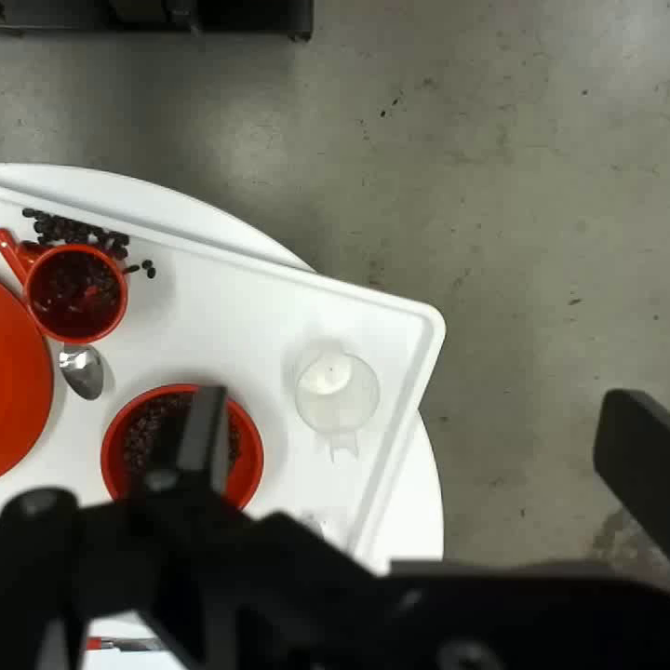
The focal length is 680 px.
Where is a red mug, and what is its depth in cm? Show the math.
Pixel: (71, 277)
Opposite edges: (46, 335), (64, 244)
Size in pixels = sqrt((64 - 46)^2 + (335 - 244)^2) = 93 px
Physical size ≈ 8.3 cm
Depth = focal length * physical size / size in pixels = 680 * 8.3 / 93 = 60.7 cm
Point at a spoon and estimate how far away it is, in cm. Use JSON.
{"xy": [79, 361], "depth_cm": 68.8}
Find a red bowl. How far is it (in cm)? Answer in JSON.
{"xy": [248, 466], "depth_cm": 70.5}
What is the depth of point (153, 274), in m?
0.683
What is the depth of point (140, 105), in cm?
140.2
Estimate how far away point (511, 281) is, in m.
1.526
